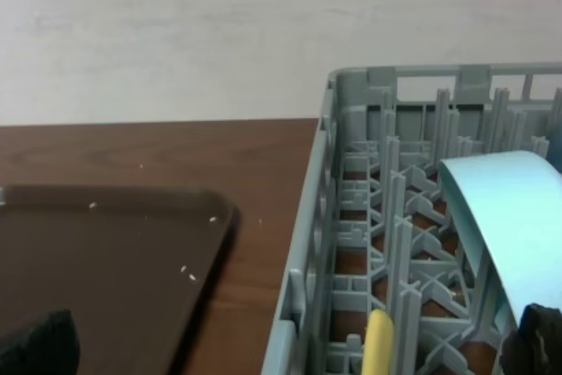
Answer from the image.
* **fingertips to the light blue cup (metres):** 0.144
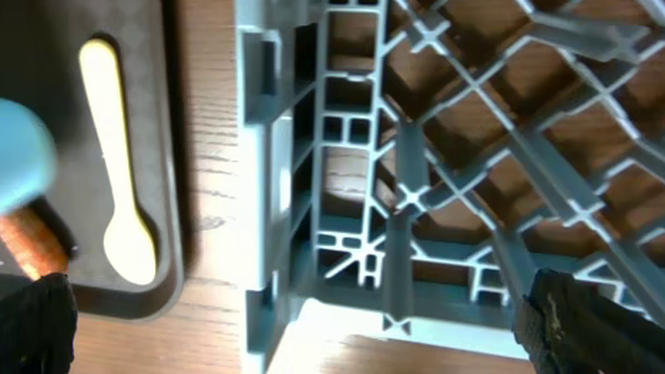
* **fingertips to the dishwasher rack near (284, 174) (metres):** 0.090
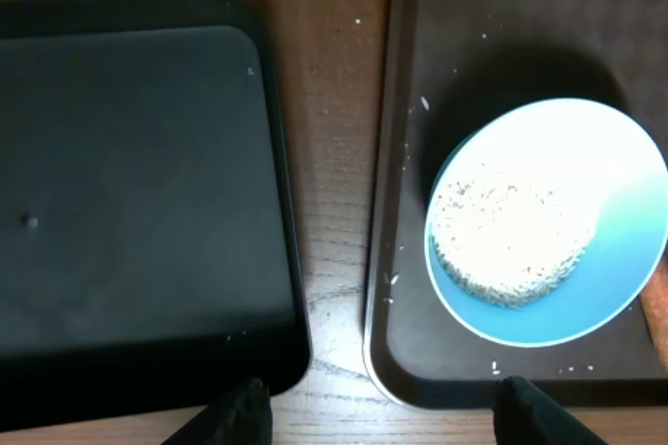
* **fingertips to the black tray near (99, 190) (metres):** 0.202
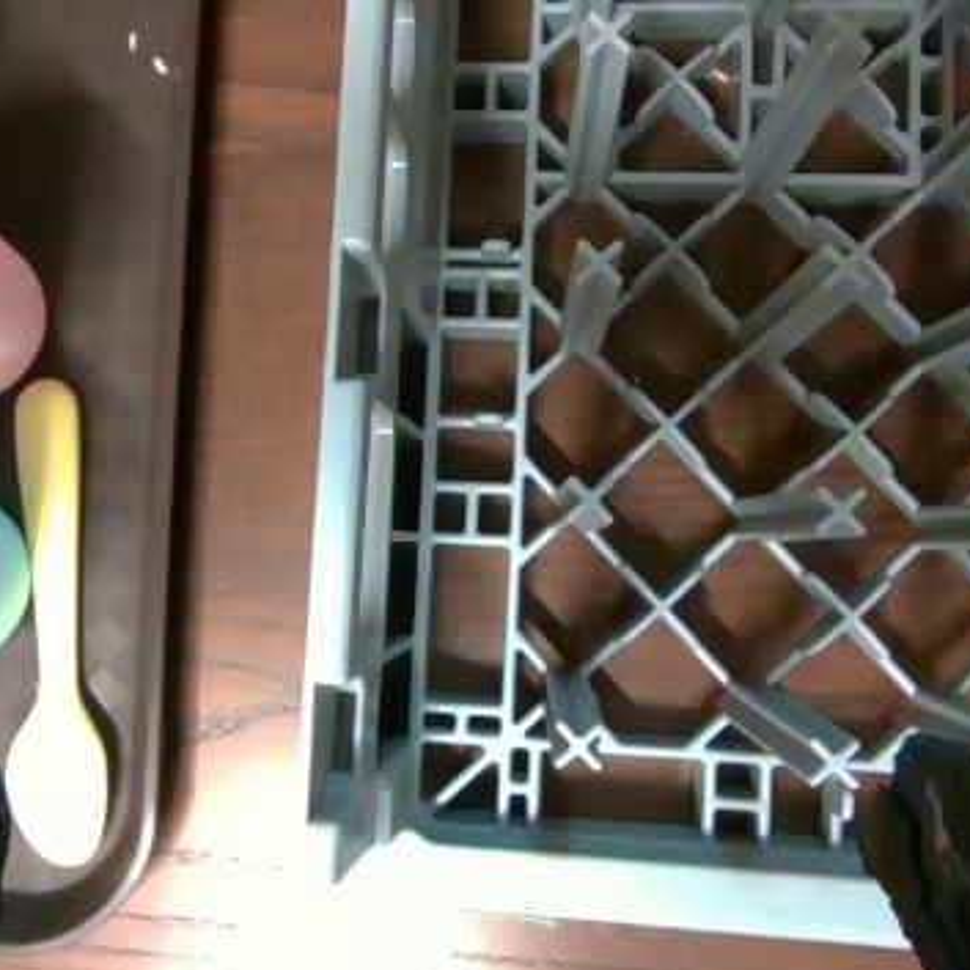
* **fingertips to the dishwasher rack near (798, 413) (metres):** 0.223
